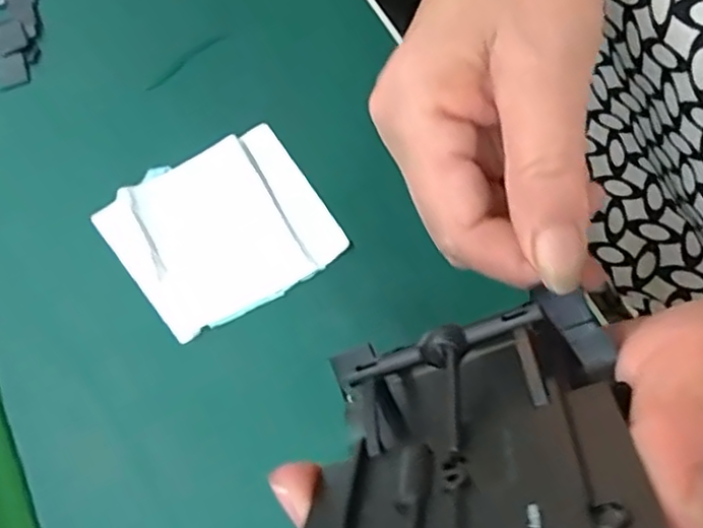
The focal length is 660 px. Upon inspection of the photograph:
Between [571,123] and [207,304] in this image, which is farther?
[207,304]

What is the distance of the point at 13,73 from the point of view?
304mm

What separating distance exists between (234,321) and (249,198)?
0.174ft

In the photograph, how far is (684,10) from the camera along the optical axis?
0.621 ft

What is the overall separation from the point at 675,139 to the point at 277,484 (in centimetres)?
17.2

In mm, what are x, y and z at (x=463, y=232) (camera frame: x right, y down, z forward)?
(31, -9, 184)

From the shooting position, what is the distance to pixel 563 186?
0.17 metres

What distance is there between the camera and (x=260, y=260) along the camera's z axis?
0.899 ft

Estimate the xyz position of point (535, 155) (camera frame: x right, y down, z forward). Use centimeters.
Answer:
(4.7, -2.8, 16.8)

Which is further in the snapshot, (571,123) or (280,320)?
(280,320)

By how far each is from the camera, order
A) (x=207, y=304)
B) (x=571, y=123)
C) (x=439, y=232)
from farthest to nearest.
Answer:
(x=207, y=304) → (x=439, y=232) → (x=571, y=123)

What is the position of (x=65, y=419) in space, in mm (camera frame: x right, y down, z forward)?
(-113, 62, 262)

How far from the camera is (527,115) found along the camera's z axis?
170mm

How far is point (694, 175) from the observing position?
0.731 ft

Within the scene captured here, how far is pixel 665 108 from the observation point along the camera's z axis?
0.715 feet

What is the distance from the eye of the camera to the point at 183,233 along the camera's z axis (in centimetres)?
27.8

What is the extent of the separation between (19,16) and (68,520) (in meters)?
0.23

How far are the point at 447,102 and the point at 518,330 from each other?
64mm

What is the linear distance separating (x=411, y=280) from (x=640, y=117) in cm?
10.5

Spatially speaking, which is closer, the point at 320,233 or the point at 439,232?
the point at 439,232

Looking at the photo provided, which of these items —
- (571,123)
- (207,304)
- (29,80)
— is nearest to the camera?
(571,123)

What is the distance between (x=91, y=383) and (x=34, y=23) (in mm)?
171

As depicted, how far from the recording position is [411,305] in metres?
0.27
